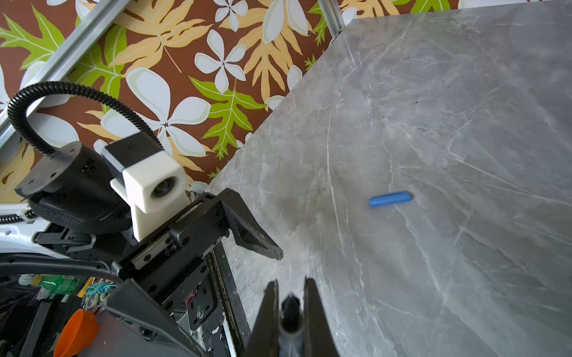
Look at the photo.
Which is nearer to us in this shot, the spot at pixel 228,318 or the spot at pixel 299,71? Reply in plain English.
The spot at pixel 228,318 is closer to the camera.
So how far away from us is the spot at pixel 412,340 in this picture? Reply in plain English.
Roughly 23.2 cm from the viewpoint.
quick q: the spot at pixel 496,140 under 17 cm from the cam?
no
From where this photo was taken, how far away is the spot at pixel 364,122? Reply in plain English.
Estimated at 41.8 cm.
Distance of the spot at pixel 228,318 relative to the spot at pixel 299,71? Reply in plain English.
Around 70.6 cm.
